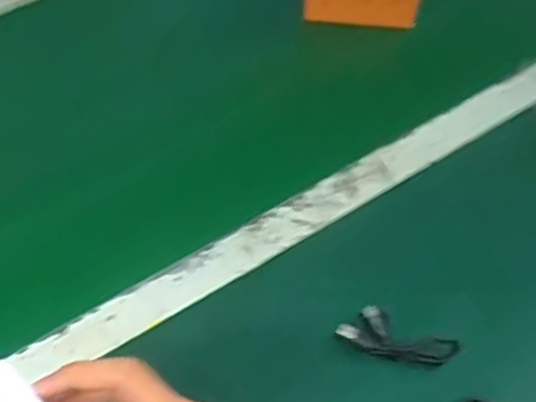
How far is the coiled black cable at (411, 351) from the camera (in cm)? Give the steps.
Opposite edges: (343, 322), (441, 365)
Real size ≈ 7.8 cm
Size in the image = sqrt((441 - 343)^2 + (365 - 322)^2) = 107 px
Focal length ≈ 700 px
Depth = focal length * real size / size in the image = 700 * 7.8 / 107 = 51.0 cm
